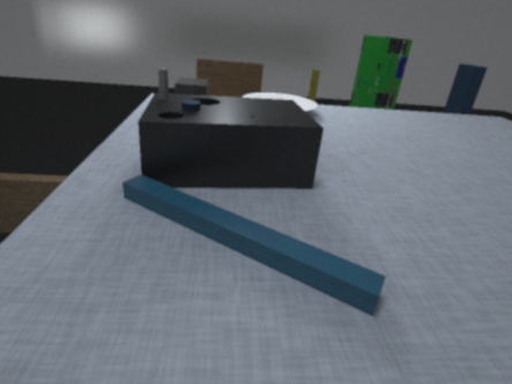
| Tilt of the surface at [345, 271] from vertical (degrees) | 90 |
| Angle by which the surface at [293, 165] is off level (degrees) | 90 |
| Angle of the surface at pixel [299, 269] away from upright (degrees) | 0 |
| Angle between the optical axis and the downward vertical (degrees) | 61 |
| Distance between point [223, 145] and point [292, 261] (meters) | 0.15 |
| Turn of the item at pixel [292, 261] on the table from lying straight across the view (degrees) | 30 |
